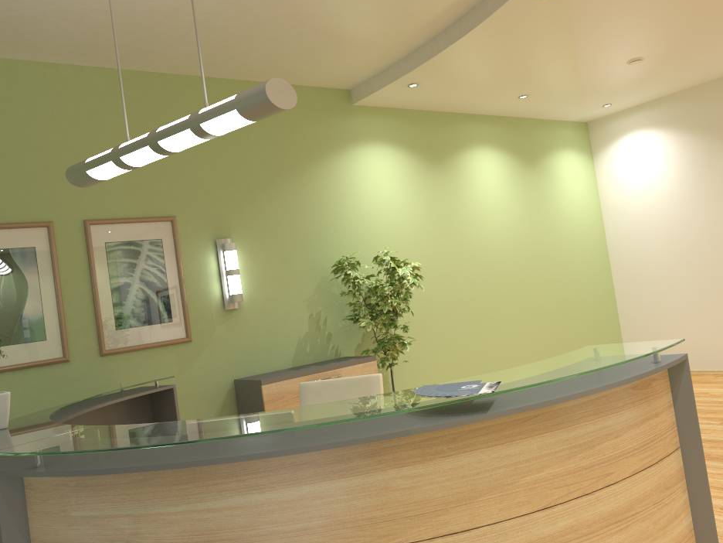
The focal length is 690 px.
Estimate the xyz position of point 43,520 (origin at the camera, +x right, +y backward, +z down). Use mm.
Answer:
(-1060, -2310, 831)

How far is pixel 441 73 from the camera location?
20.0ft

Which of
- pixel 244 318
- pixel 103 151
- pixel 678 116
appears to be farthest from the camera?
pixel 678 116

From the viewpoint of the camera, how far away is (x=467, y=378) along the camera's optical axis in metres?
2.46

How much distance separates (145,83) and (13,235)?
1.57m

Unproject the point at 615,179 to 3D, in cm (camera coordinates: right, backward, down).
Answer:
(327, -878, -119)

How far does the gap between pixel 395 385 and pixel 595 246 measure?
377 centimetres

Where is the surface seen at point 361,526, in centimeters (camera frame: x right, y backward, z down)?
(0, -205, 76)

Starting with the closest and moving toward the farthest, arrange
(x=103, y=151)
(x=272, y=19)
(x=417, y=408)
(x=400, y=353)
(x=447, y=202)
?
(x=417, y=408)
(x=272, y=19)
(x=103, y=151)
(x=400, y=353)
(x=447, y=202)

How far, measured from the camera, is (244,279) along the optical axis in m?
5.74

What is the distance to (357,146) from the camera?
261 inches

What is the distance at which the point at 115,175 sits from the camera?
341cm

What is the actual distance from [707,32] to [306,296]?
424cm

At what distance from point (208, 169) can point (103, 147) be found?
0.84 meters

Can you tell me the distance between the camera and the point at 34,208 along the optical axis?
484cm

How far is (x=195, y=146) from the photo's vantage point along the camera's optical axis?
5.62 metres

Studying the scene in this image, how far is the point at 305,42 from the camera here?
17.4 ft

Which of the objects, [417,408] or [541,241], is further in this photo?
[541,241]

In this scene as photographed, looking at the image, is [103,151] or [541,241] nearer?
[103,151]

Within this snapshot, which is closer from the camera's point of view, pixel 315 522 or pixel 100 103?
pixel 315 522

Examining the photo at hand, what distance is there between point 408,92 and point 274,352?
2.75m

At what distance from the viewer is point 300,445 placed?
6.61ft

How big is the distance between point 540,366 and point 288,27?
11.4ft
